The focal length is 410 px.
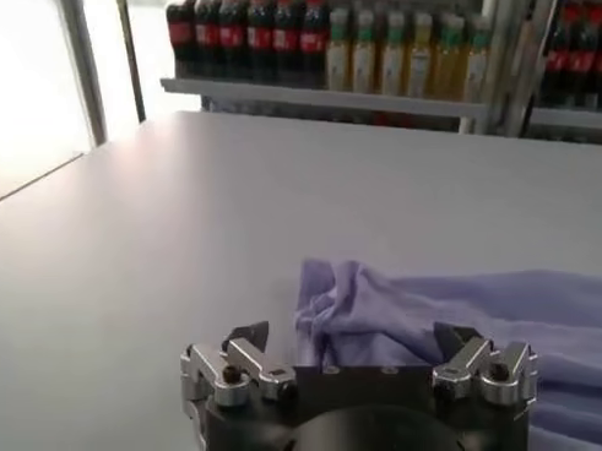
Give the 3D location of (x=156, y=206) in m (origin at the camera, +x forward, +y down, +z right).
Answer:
(0.388, -0.018, -0.134)

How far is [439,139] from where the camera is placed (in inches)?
22.26

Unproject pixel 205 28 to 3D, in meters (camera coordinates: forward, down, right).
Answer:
(1.076, -0.512, -0.247)

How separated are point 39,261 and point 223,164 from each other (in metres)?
0.21

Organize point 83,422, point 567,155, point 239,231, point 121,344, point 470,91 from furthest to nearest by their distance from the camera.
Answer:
point 470,91, point 567,155, point 239,231, point 121,344, point 83,422

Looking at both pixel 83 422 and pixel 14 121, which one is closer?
pixel 83 422

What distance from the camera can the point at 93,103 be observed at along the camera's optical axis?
187.8cm

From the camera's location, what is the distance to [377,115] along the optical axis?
4.045 feet

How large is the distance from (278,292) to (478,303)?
140 mm

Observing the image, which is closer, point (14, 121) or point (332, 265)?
point (332, 265)

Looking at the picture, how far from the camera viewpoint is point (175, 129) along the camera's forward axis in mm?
572

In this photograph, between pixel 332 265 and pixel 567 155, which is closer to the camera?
pixel 332 265

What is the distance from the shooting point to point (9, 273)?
0.987 ft

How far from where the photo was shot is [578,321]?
261 mm

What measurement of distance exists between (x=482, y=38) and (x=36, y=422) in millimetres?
1123

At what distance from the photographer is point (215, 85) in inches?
44.19

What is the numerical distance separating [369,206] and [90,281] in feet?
0.81

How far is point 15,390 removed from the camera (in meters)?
0.22

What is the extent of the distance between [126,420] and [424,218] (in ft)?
0.94

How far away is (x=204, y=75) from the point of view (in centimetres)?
114.2

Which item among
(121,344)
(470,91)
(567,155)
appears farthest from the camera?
(470,91)

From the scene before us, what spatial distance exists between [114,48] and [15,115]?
625 millimetres

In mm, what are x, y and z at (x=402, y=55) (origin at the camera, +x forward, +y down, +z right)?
(1028, -436, 263)
